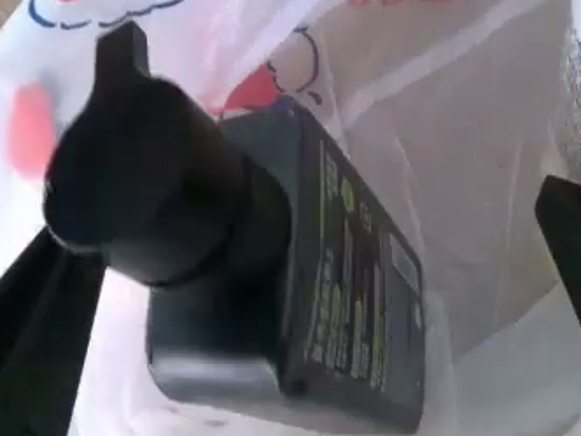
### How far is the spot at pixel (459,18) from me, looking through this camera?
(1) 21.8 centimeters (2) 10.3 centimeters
1

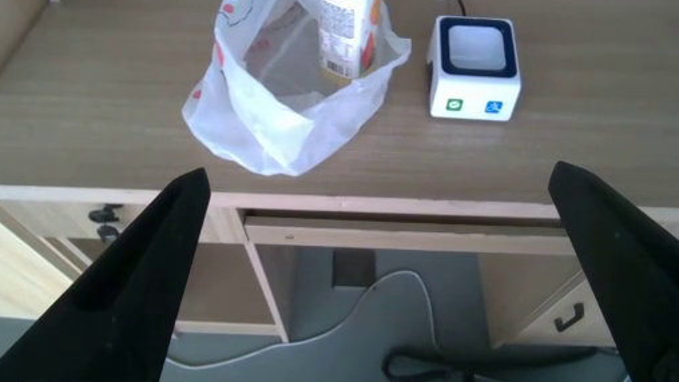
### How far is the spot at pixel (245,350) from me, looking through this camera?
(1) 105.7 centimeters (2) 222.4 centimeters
1

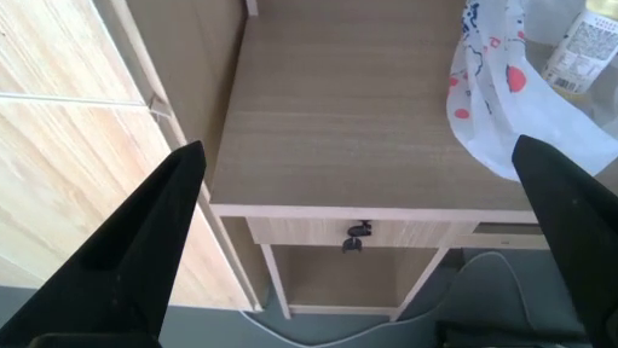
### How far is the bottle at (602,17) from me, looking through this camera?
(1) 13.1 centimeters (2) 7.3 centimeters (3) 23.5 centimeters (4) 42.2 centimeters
4

